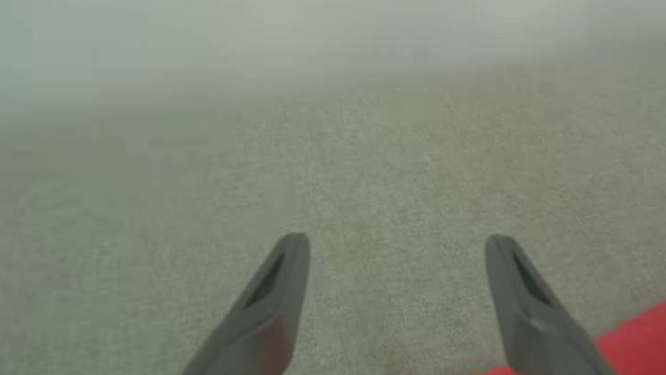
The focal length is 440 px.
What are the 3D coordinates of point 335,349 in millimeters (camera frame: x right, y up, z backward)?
(1, -64, -168)

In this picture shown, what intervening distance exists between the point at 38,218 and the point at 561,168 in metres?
0.28

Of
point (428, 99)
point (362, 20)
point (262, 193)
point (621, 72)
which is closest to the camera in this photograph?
point (262, 193)

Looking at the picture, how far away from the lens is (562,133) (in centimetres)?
27.2

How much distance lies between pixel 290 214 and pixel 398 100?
4.81 inches

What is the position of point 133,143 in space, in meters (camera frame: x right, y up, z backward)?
(-0.110, 0.024, -0.259)

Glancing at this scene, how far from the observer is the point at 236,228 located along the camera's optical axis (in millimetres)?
212

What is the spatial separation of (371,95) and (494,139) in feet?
0.28

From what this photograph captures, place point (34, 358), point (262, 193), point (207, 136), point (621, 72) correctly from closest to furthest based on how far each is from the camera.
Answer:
point (34, 358) → point (262, 193) → point (207, 136) → point (621, 72)

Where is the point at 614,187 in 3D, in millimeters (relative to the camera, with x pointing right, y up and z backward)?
(162, 1, -236)

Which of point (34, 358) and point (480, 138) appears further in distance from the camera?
point (480, 138)

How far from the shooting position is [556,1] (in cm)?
47.1

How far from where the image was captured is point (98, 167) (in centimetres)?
24.5

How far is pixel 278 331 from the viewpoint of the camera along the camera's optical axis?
0.08 m

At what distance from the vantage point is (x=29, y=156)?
0.25m

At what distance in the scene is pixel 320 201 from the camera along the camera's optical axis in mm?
224

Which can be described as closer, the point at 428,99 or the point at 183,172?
the point at 183,172

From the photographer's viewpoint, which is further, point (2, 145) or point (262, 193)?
point (2, 145)

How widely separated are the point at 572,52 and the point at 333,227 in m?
0.47

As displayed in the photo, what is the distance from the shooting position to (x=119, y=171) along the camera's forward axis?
0.793ft

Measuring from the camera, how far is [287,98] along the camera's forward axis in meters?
0.30

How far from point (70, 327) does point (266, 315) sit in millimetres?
138

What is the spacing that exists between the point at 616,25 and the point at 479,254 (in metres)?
0.47
